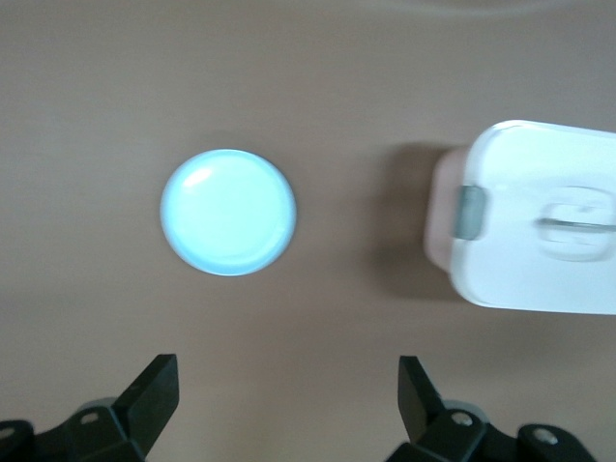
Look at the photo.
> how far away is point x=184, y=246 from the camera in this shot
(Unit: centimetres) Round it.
55 cm
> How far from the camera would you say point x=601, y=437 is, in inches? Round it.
28 in
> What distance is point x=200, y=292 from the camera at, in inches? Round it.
23 in
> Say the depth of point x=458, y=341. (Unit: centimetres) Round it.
65 cm
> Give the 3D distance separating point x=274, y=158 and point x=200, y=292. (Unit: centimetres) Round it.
23 cm
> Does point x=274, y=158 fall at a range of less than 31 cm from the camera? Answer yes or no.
No
